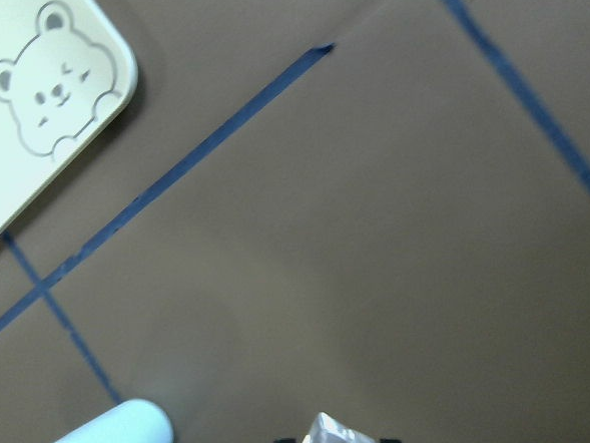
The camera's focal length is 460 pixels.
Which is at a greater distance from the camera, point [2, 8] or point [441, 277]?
point [2, 8]
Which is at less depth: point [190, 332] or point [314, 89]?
point [314, 89]
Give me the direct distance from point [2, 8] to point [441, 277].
around 0.400 meters
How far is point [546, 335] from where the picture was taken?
around 0.295 meters
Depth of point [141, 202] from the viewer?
around 0.363 meters
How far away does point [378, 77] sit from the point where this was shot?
around 0.302 meters
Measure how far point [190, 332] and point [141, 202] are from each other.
around 0.109 meters
